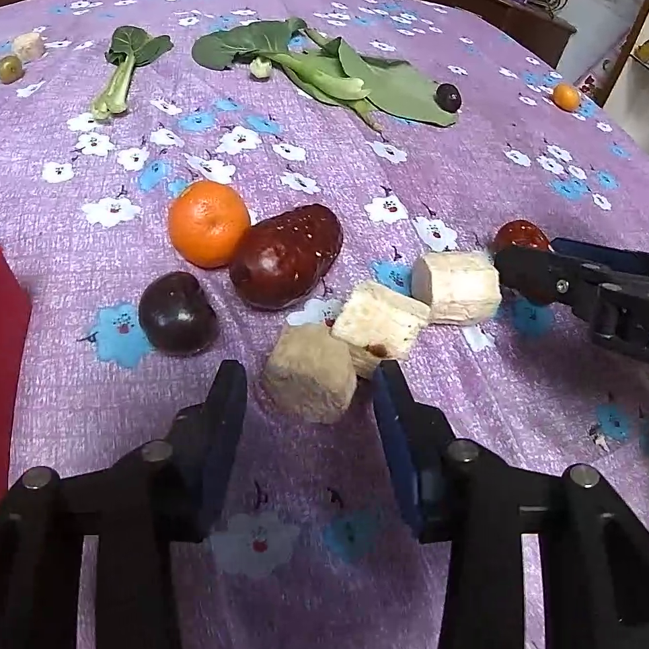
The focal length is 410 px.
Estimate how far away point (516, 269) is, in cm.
16.1
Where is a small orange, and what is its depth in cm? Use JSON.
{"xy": [566, 97], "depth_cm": 37.2}
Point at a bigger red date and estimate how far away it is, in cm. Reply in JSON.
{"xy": [285, 255], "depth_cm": 14.2}
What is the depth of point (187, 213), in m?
0.15
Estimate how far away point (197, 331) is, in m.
0.13
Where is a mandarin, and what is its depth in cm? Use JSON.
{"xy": [208, 223], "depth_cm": 14.8}
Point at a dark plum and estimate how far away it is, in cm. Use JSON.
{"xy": [176, 312], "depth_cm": 12.9}
